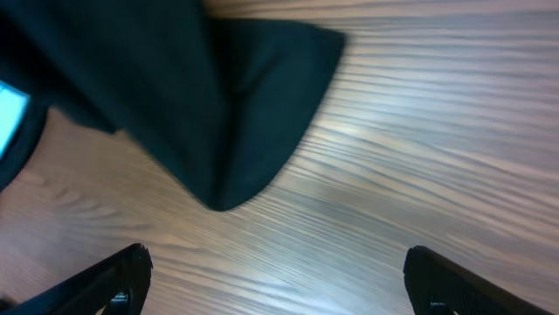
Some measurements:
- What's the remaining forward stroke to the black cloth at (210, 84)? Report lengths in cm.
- about 19.0 centimeters
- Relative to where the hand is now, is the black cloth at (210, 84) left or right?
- left
